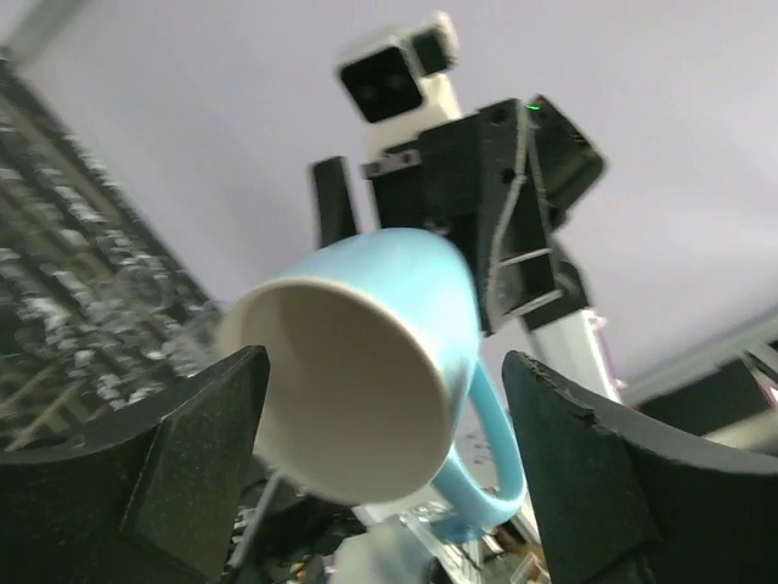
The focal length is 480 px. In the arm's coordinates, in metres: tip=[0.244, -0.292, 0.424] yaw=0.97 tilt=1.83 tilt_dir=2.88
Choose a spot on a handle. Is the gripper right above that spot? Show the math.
Handle: at (479, 511)
Going straight down, the gripper lands at: (384, 357)
Error right in the picture: about 0.056 m
Error up in the picture: about -0.018 m
Picture right, in the arm's axes = (cos(yaw), sin(yaw)) = (cos(0.97), sin(0.97)) = (0.565, 0.825)
Picture up, in the arm's axes = (-sin(yaw), cos(yaw)) = (-0.825, 0.565)
Move = error right * picture right + error up * picture up = 0.056 * (0.565, 0.825) + (-0.018) * (-0.825, 0.565) = (0.046, 0.036) m
Target = tip + move = (0.244, -0.292) + (0.046, 0.036) = (0.290, -0.256) m
Distance to move = sqrt(0.046^2 + 0.036^2) = 0.058 m
Lined up (within 0.02 m)? 0.058 >= 0.02, so no
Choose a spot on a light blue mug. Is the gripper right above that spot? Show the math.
Light blue mug: at (347, 438)
Going straight down, the gripper lands at: (384, 357)
Error right in the picture: about 0.017 m, after correcting for the viewing angle (in raw pixels, the point is left of the landing spot)
Error up in the picture: about -0.002 m
Picture right, in the arm's axes = (cos(yaw), sin(yaw)) = (cos(0.97), sin(0.97)) = (0.565, 0.825)
Picture up, in the arm's axes = (-sin(yaw), cos(yaw)) = (-0.825, 0.565)
Move = error right * picture right + error up * picture up = 0.017 * (0.565, 0.825) + (-0.002) * (-0.825, 0.565) = (0.011, 0.013) m
Target = tip + move = (0.244, -0.292) + (0.011, 0.013) = (0.255, -0.279) m
Distance to move = sqrt(0.011^2 + 0.013^2) = 0.017 m
Lined up (within 0.02 m)? 0.017 < 0.02, so yes
